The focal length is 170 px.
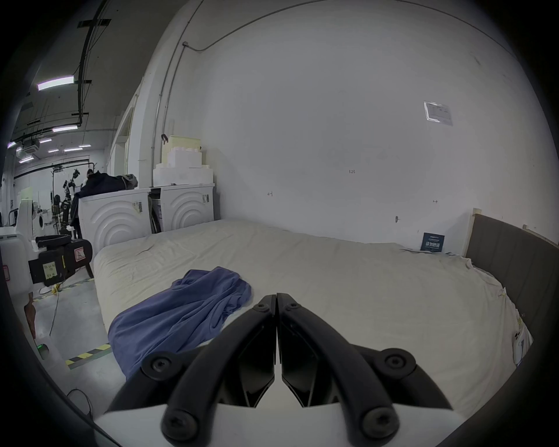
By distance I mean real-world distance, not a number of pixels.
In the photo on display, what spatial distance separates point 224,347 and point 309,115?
1357 mm

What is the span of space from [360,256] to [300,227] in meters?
0.598

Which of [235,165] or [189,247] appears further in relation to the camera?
[235,165]

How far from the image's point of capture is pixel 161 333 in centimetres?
27.5

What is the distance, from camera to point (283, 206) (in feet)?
4.333

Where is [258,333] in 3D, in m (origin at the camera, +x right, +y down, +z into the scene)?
(-0.010, 0.052, 0.068)

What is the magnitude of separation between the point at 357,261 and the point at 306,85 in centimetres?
132.7

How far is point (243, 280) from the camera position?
0.535 meters

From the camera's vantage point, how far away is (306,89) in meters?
1.018

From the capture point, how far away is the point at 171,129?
1.659 m

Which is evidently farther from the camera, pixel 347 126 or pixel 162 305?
pixel 347 126

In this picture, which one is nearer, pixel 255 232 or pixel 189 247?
pixel 189 247

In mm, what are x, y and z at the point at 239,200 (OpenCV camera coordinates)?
(-385, -219, 1539)

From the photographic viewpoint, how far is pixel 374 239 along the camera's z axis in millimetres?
1020

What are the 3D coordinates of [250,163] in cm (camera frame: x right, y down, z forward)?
(-26.5, -54.4, 140.3)

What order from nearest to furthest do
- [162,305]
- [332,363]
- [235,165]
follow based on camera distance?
1. [332,363]
2. [162,305]
3. [235,165]

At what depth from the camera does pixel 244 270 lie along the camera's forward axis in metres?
0.623

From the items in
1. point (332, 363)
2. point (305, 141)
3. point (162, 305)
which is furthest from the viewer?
point (305, 141)

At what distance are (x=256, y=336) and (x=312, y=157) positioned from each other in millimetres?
1219

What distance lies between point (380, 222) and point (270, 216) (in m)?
0.861

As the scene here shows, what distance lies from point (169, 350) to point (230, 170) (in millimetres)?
1553

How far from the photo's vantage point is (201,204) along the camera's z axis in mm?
1424

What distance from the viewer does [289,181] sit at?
1255 mm
